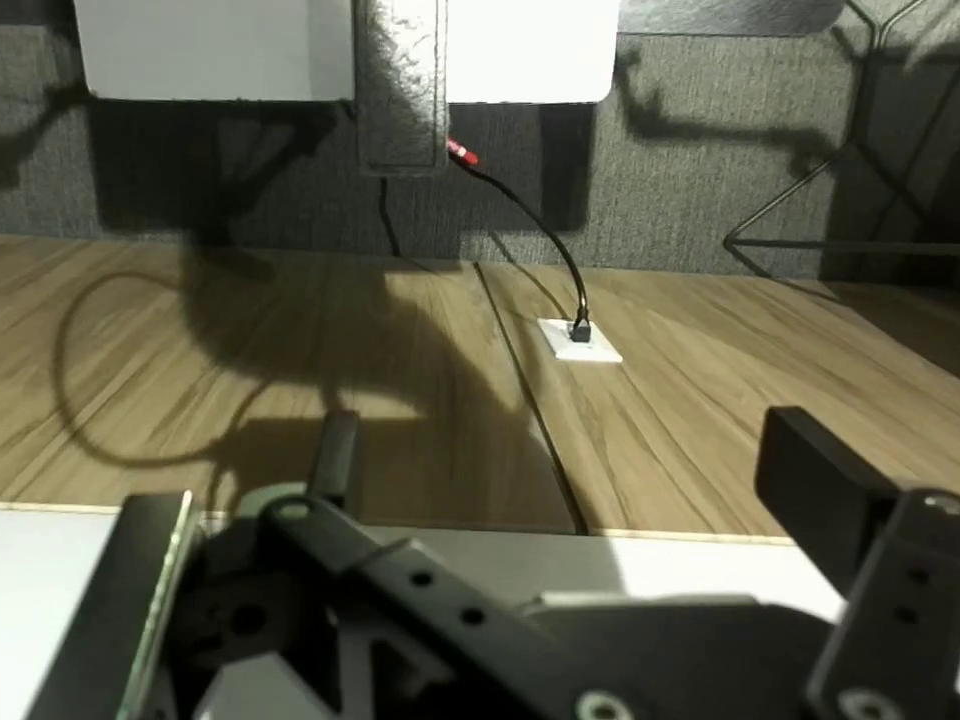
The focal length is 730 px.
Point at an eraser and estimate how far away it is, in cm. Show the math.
Position in the image: (401, 94)
Endpoints: (358, 88), (445, 88)
Span in pixels = 445 - 358 = 87 px
Actual span ≈ 4.7 cm
Depth = focal length · actual span / span in pixels = 730 · 4.7 / 87 = 39.4 cm
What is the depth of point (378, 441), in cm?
68.6
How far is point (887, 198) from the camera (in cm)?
136.9
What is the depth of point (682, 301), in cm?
120.6
